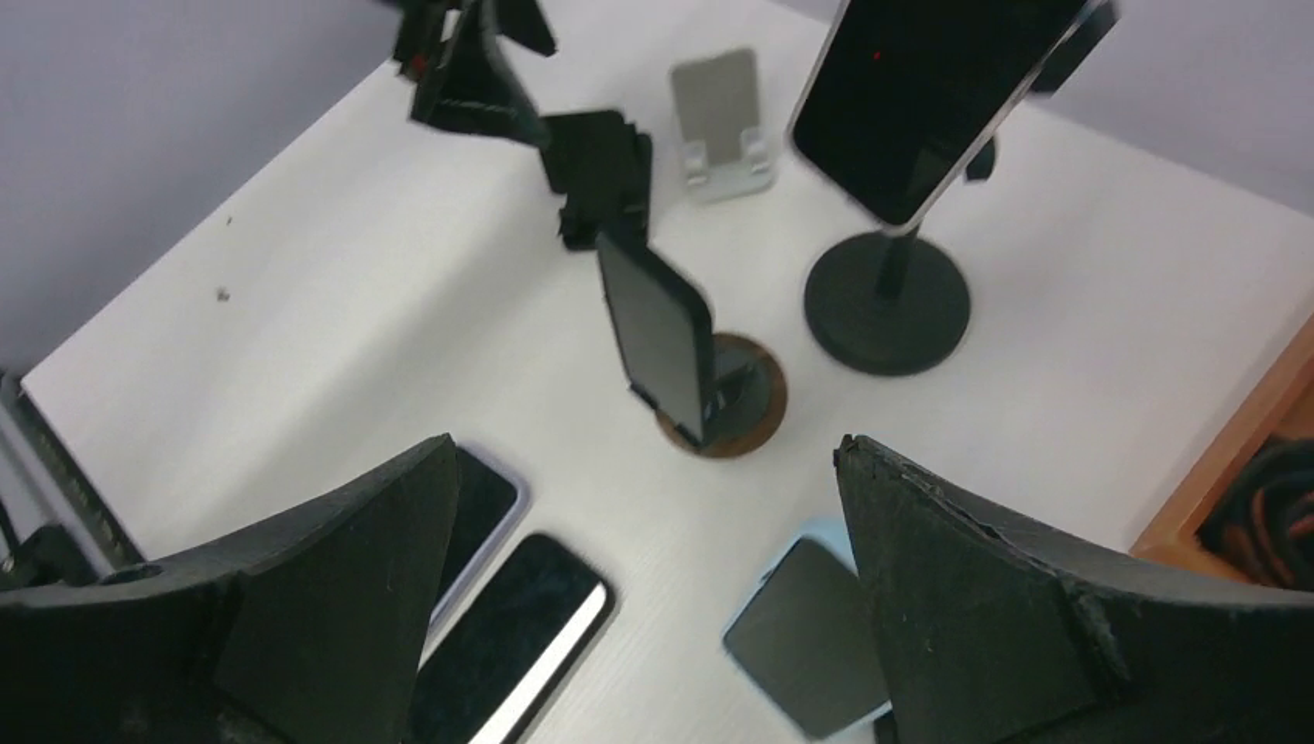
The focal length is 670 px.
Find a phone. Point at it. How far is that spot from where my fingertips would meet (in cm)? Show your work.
Where the fingertips would meet: at (646, 449), depth ≈ 15.0 cm
Phone: at (535, 616), depth ≈ 41.8 cm
Forward = object depth - fingertip depth = 41.8 - 15.0 = 26.8 cm
Right of the fingertips ≈ -7.2 cm
Down from the fingertips ≈ 13.4 cm
Total distance = sqrt(forward^2 + right^2 + down^2) = sqrt(26.8^2 + (-7.2)^2 + 13.4^2) = 30.8 cm
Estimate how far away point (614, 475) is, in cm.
45.7
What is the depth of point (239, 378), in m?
0.545
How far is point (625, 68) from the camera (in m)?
0.617
